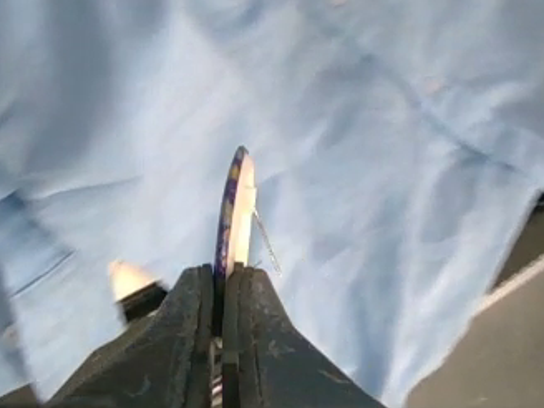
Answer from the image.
In terms of distance to the camera, between the point at 10,372 and the point at 495,400 the larger belongs to the point at 495,400.
The point at 440,191 is more remote from the camera than the point at 277,218 by 7.2 cm.
Taking depth into account, the point at 372,75 and the point at 440,191 are 9.5 cm apart.
